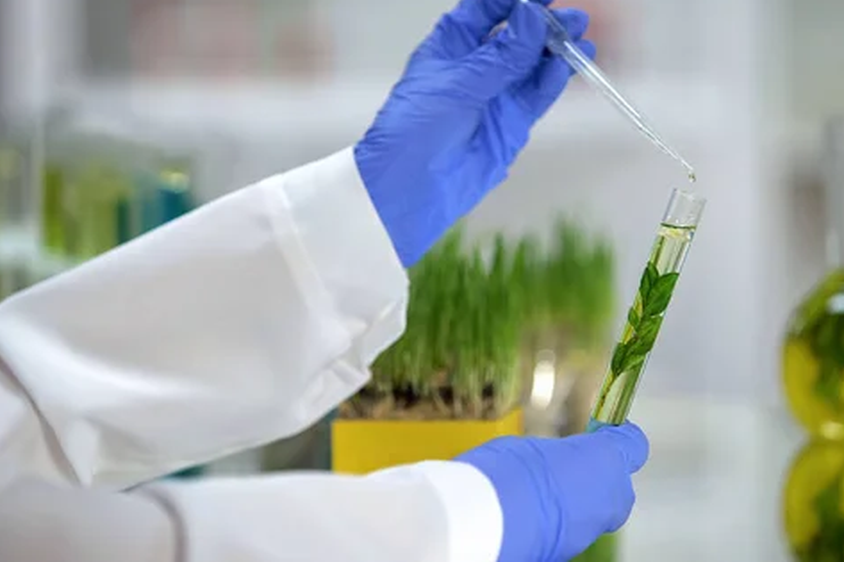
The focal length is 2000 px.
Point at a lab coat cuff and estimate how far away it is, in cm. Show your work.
Location: (348, 245)
Endpoints: (313, 163), (389, 341)
Size in pixels = sqrt((389 - 313)**2 + (341 - 163)**2) = 194 px
True size ~ 10.1 cm
Distance = focal length * true size / size in pixels = 2000 * 10.1 / 194 = 104.1 cm
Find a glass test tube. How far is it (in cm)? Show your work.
Location: (648, 309)
Endpoints: (604, 425), (691, 193)
Size in pixels = sqrt((691 - 604)**2 + (425 - 193)**2) = 248 px
True size ~ 11.7 cm
Distance = focal length * true size / size in pixels = 2000 * 11.7 / 248 = 94.4 cm
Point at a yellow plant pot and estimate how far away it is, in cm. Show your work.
Location: (411, 441)
Endpoints: (330, 452), (523, 427)
Size in pixels = sqrt((523 - 330)**2 + (452 - 427)**2) = 195 px
True size ~ 10.3 cm
Distance = focal length * true size / size in pixels = 2000 * 10.3 / 195 = 105.6 cm
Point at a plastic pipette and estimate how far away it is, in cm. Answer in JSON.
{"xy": [600, 81], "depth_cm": 104.1}
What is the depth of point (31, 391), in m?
0.974
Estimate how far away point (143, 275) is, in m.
1.006
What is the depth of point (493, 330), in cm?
108.8
